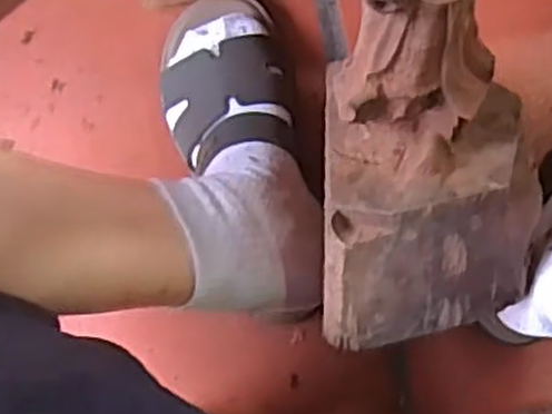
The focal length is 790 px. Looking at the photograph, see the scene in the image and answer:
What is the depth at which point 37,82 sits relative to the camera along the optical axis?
61.5 cm

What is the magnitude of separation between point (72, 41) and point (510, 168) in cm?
35.1

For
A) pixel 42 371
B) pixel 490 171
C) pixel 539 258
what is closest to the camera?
pixel 42 371

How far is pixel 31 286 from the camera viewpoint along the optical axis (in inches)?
16.56

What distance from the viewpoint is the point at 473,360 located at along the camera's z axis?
0.565m

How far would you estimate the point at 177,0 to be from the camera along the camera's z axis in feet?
1.929

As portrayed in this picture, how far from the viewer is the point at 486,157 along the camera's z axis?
435 mm

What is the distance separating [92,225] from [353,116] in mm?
144

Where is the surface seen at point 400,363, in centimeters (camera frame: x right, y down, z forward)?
(9.3, 11.5, 58.8)

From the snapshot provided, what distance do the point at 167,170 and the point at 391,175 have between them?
0.709ft

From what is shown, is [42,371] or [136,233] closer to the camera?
[42,371]

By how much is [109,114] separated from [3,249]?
0.226 metres

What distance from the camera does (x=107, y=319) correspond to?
0.602 metres

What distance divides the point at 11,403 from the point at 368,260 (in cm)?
17.7

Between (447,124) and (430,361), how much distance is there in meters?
0.223

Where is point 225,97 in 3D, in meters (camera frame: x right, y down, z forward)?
(-0.032, -0.073, 0.534)

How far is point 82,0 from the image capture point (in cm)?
60.7

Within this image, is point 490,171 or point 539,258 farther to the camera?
point 539,258

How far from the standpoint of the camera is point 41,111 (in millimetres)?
616

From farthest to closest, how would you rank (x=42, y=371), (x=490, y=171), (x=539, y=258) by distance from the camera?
1. (x=539, y=258)
2. (x=490, y=171)
3. (x=42, y=371)

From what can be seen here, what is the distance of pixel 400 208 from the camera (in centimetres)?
41.3

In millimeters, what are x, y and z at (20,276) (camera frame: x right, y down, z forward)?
(-120, 32, 416)
